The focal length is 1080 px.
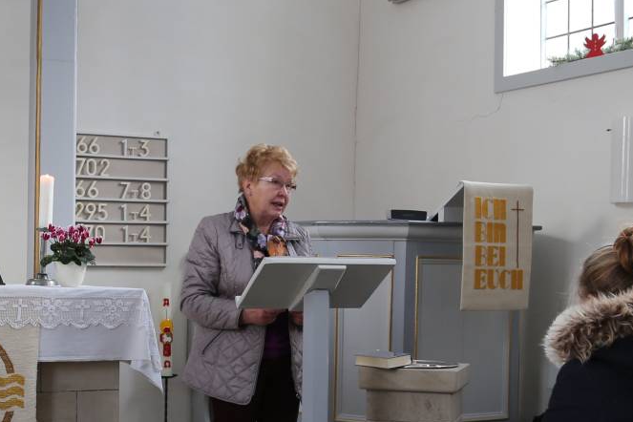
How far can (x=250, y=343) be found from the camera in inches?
150

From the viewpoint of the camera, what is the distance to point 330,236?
572 cm

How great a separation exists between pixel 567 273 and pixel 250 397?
2.60m

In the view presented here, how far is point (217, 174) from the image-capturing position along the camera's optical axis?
23.9 ft

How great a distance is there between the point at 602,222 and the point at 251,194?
2.39 meters

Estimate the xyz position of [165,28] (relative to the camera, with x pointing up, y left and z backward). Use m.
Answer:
(1.20, 1.00, -7.15)

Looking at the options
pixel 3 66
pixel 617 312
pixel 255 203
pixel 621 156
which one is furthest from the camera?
pixel 3 66

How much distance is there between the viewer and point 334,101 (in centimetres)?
777

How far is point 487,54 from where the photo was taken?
21.5 feet

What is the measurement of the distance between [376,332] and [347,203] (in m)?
2.22

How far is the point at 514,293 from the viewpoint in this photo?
560 centimetres

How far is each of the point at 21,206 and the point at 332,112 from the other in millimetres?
2370

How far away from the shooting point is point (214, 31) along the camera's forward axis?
7332 millimetres

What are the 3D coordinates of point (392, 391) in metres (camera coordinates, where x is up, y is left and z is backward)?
(-0.68, -0.29, -4.00)

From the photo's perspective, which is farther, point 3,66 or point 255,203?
point 3,66

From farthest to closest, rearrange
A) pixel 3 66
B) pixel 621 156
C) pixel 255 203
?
pixel 3 66
pixel 621 156
pixel 255 203

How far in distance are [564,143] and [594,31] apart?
72cm

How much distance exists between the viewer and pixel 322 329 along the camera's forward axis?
354 centimetres

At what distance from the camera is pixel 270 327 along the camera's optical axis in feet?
12.9

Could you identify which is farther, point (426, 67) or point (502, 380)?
point (426, 67)

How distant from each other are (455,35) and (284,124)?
4.64ft

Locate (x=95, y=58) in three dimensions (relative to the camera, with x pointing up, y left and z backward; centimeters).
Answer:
(97, 141, -690)

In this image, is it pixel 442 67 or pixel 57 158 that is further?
pixel 442 67
